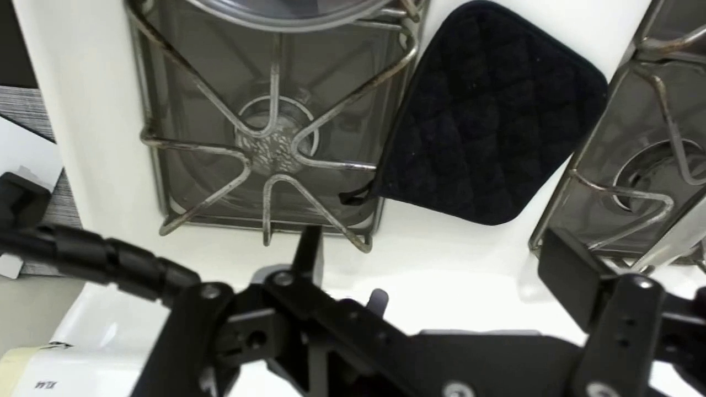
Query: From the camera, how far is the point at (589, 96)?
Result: Depth: 0.339 m.
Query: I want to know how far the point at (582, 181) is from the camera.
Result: Estimated at 0.376 m.
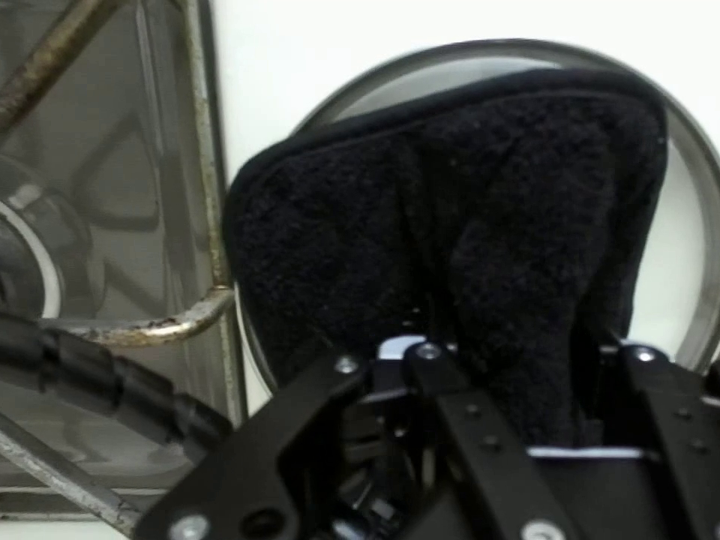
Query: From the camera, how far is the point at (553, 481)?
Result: Depth: 0.086 m.
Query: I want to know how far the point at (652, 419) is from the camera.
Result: Estimated at 0.092 m.
